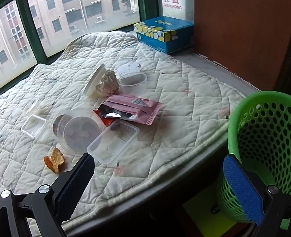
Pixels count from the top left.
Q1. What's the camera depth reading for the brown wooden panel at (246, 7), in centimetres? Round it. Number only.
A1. 25

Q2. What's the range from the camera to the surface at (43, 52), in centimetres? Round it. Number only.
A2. 63

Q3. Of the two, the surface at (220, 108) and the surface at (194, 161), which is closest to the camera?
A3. surface at (194, 161)

